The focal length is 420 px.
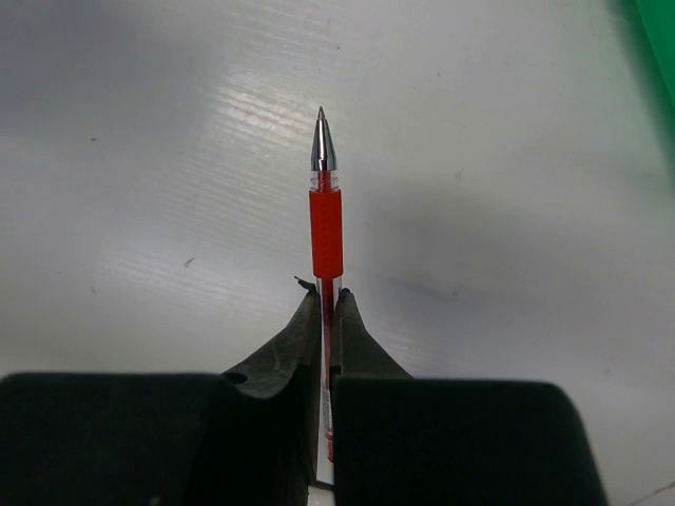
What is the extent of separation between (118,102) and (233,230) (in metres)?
0.086

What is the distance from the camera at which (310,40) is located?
202 millimetres

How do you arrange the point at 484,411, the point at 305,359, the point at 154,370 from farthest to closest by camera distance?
the point at 154,370, the point at 305,359, the point at 484,411

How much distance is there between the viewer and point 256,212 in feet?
0.717

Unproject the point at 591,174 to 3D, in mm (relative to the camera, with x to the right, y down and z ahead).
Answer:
(126, -39, 212)

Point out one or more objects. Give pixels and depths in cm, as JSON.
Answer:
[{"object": "thin red pen", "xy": [326, 227], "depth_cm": 13.0}]

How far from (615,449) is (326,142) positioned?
0.251 meters

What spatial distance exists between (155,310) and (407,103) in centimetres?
17.5

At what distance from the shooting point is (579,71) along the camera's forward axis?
0.665 ft

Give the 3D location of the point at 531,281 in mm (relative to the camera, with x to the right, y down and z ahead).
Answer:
(100, 17, 223)

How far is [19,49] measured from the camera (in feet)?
0.672

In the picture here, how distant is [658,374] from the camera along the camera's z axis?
0.762ft

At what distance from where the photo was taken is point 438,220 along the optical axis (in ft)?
0.714

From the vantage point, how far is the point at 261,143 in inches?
8.34

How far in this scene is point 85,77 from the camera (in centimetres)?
20.7

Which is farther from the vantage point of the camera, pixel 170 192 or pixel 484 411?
pixel 170 192

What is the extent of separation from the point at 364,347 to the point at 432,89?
0.156m

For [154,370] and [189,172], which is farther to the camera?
[154,370]
